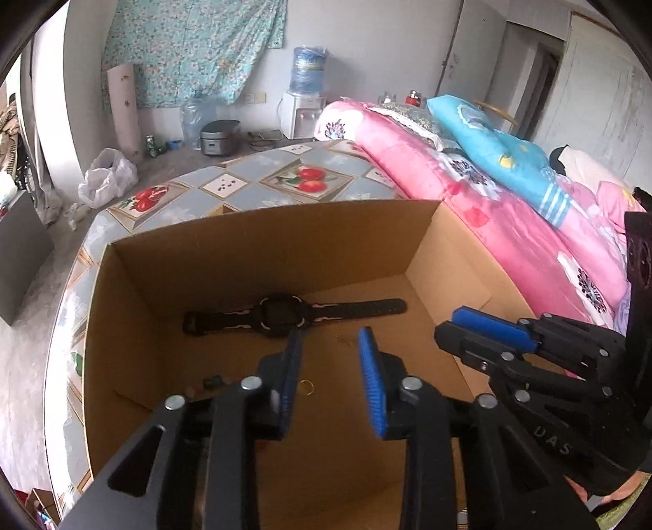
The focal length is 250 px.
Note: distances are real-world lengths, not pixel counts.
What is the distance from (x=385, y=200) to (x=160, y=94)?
7.414ft

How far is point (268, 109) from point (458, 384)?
2302 millimetres

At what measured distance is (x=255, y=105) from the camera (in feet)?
5.924

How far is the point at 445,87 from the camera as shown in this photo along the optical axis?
1.905 metres

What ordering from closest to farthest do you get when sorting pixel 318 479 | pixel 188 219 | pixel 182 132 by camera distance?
pixel 318 479 < pixel 188 219 < pixel 182 132

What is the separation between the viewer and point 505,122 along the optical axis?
167.1 centimetres

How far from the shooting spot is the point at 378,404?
72mm

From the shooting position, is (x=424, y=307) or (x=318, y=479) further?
(x=424, y=307)

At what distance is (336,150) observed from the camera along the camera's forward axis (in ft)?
1.880

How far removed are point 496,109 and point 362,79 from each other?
4.148 feet

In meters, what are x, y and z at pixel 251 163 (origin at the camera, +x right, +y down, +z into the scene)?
(-0.150, -0.207, 0.473)

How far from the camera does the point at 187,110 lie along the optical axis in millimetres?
1495

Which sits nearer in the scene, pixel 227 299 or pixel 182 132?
pixel 227 299

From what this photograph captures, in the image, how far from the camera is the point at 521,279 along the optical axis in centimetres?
32.8

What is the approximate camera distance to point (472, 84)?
186.7cm

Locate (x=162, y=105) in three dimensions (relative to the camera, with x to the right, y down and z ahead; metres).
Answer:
(-1.339, -1.332, 1.461)

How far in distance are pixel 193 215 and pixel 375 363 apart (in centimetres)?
35.7

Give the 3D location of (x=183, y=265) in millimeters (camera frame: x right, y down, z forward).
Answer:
(-119, 0, 189)

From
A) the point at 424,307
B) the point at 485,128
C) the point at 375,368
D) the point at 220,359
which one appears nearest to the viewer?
the point at 375,368

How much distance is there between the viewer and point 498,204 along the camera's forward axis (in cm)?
47.6

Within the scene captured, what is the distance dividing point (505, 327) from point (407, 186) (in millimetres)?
466

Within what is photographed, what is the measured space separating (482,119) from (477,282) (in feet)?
2.514

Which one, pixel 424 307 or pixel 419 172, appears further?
pixel 419 172
